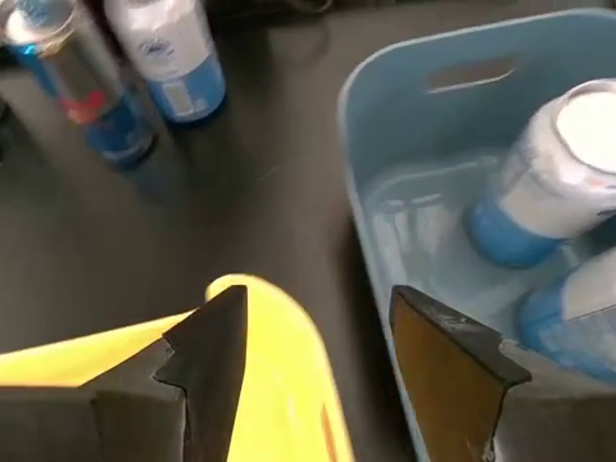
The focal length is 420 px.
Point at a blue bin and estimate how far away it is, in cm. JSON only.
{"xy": [444, 95], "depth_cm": 27.3}
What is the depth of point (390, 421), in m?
0.271
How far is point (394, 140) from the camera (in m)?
0.301
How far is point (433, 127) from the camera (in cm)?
29.9
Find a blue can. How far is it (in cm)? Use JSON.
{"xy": [54, 39], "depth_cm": 24.4}
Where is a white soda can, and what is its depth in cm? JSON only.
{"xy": [601, 320], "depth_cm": 20.0}
